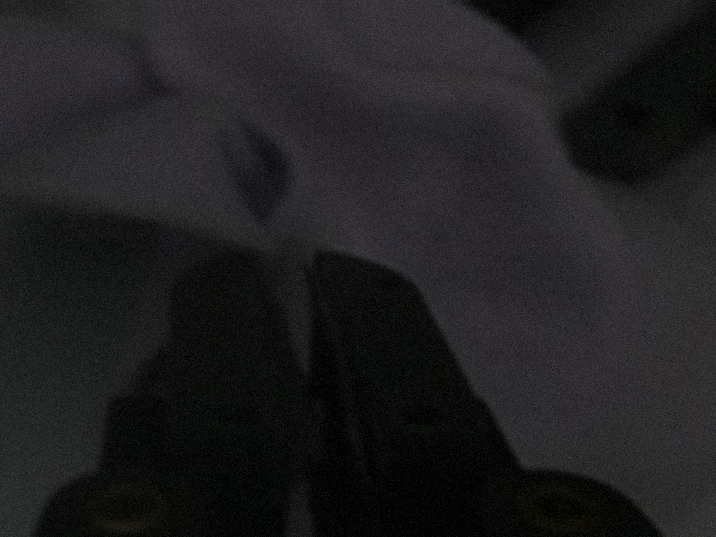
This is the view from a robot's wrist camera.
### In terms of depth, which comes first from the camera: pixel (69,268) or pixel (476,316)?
pixel (476,316)

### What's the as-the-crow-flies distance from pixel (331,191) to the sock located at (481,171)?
1.5 centimeters

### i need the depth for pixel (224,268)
9.4 centimeters

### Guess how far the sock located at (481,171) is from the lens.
10.7 centimeters

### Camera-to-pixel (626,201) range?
11.3 centimeters

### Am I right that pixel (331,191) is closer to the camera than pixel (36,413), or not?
yes

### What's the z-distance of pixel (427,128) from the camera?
10.5 centimeters

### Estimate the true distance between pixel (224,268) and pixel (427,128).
2.6 centimeters

